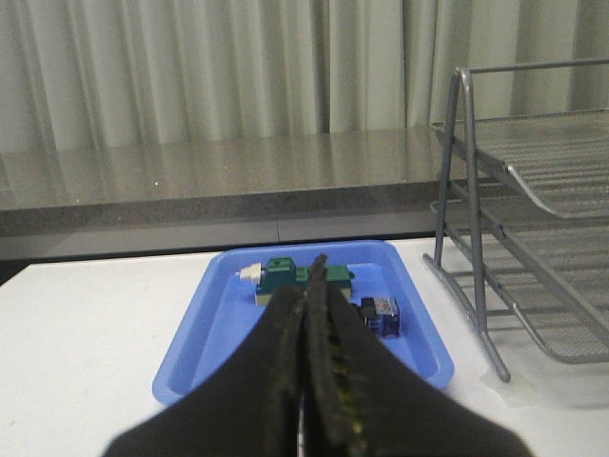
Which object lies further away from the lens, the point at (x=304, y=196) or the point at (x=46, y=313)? point at (x=304, y=196)
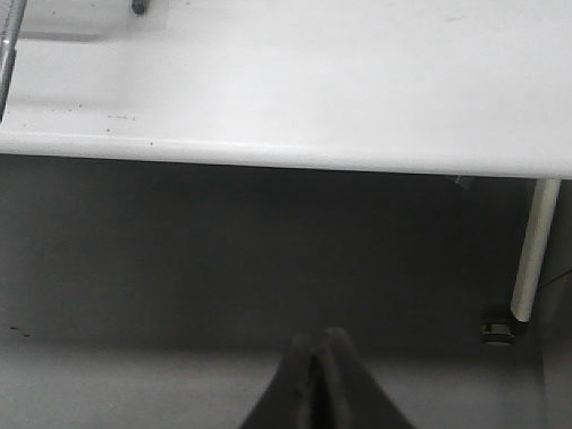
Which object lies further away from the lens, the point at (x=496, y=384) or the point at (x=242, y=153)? point at (x=496, y=384)
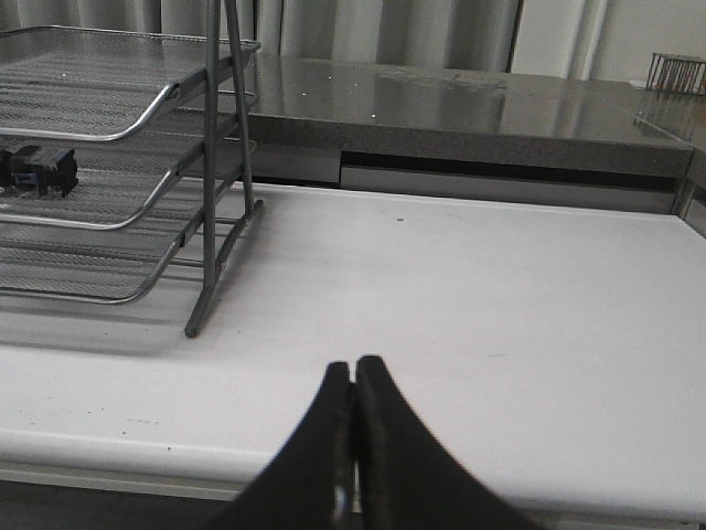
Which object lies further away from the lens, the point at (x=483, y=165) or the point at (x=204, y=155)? point at (x=483, y=165)
